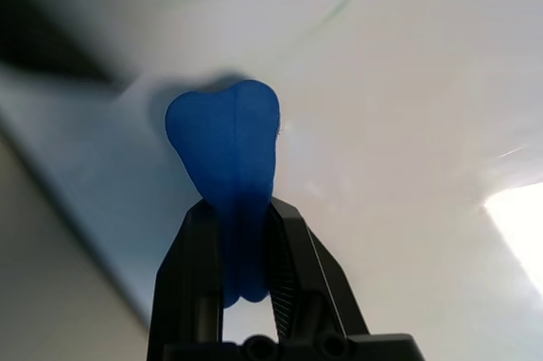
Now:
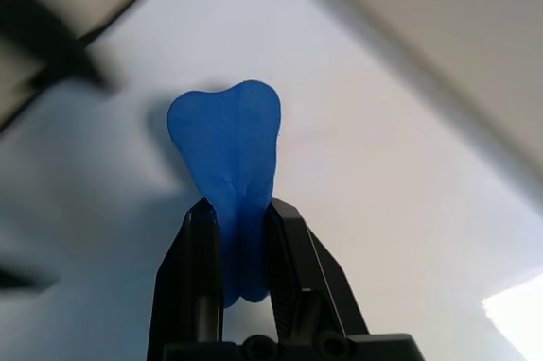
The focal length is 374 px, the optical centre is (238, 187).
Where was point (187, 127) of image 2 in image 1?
moved
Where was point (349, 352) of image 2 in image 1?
on the gripper
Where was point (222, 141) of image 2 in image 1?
moved
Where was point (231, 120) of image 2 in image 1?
moved
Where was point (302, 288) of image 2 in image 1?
on the gripper
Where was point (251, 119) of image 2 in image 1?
moved
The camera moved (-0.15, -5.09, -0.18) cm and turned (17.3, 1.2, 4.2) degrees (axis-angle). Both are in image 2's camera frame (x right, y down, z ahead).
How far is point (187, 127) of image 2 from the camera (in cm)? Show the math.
Match in image 1: it moved, so can't triangulate
Depth ~ 11.7 cm
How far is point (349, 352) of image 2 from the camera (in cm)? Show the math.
Match in image 1: it moves with the camera, so can't triangulate
Depth ~ 6.6 cm
